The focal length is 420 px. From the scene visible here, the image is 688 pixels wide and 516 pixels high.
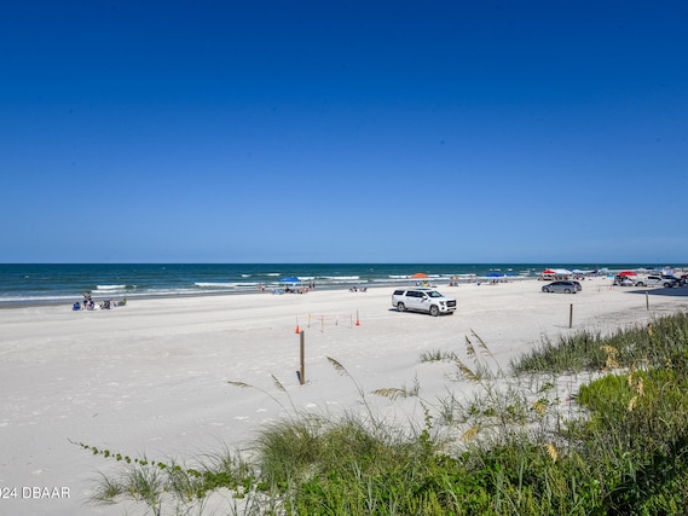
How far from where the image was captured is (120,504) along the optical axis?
5398mm

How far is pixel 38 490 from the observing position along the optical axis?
6.13 meters

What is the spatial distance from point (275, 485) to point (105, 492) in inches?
111

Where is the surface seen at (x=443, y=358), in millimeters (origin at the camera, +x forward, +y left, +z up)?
(13239, -3169, -3209)

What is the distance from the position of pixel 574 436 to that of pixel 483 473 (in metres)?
1.68

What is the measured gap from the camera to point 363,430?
5.90m

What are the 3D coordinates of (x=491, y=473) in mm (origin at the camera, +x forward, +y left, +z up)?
(3929, -1404, -2047)

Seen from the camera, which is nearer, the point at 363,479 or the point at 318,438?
the point at 363,479

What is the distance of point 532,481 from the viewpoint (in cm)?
380

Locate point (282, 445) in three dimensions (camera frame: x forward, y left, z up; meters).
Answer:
(5.81, 0.84, -2.58)

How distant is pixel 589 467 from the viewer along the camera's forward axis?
3.67 metres

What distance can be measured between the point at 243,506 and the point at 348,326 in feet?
56.4

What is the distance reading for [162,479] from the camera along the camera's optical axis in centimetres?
589

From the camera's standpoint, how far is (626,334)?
11735mm

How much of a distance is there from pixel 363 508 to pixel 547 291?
48437mm

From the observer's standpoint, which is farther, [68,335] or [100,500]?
[68,335]

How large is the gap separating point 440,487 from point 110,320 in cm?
2815

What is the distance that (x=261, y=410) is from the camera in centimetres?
916

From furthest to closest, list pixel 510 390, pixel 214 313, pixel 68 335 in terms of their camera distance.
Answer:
pixel 214 313 → pixel 68 335 → pixel 510 390

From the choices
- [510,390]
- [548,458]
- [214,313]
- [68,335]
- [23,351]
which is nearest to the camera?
[548,458]

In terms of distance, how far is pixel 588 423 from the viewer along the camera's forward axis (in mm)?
4938

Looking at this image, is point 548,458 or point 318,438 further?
point 318,438

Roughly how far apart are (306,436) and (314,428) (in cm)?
43
